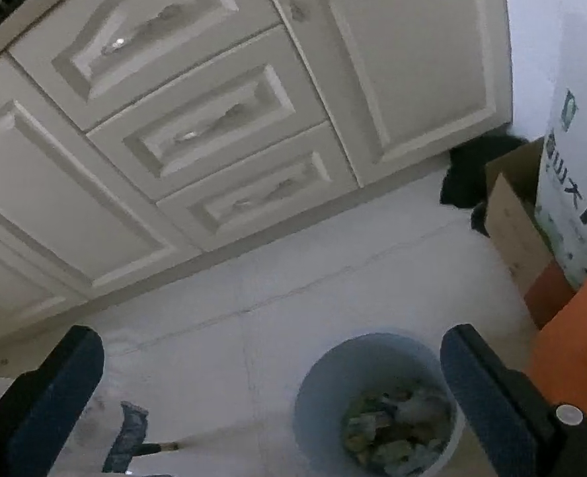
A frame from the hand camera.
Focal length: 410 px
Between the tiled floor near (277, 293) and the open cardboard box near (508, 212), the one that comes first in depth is the open cardboard box.
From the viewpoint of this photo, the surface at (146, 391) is 38.1 in away.
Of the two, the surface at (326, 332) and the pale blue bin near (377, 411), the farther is the surface at (326, 332).
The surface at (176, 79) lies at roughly 24.4 in from the camera.
